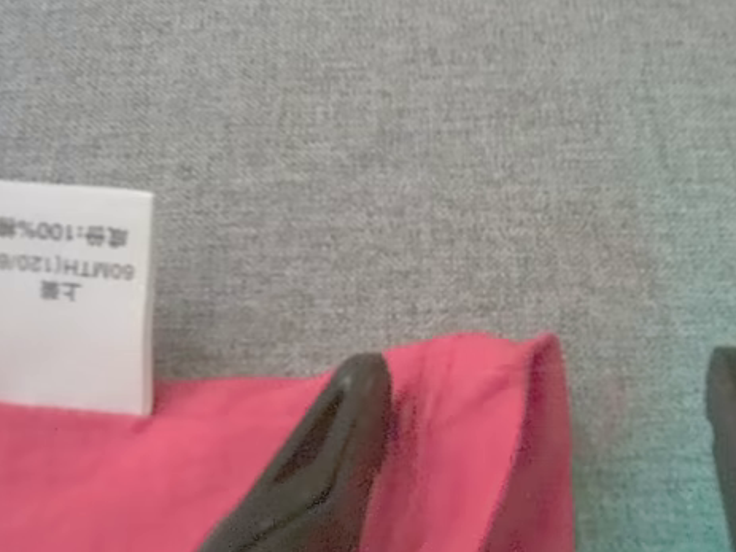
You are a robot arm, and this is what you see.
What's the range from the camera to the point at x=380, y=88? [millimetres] 147
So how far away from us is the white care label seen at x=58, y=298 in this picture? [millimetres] 121
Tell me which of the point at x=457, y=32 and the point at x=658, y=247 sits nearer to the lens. point at x=658, y=247
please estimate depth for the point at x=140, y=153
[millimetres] 148
